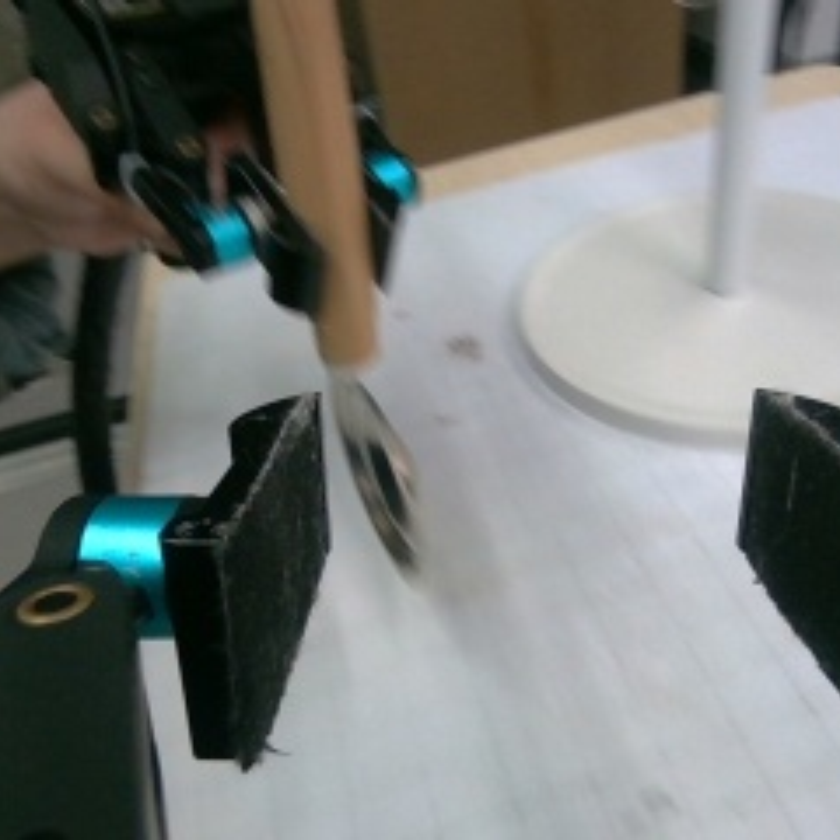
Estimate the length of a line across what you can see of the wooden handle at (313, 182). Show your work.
Actual span ~ 1.7 cm
Edges: (285, 187), (357, 176)
Span in the image = sqrt((357 - 285)**2 + (187 - 176)**2) = 73 px
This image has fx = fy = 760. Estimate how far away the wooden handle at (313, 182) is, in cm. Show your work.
Distance from the camera = focal length * actual span / span in the image = 760 * 1.7 / 73 = 17.7 cm
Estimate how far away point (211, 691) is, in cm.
7.0
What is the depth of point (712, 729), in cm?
23.2
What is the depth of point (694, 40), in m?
2.198
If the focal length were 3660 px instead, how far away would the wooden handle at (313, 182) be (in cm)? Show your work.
Distance from the camera = focal length * actual span / span in the image = 3660 * 1.7 / 73 = 85.2 cm
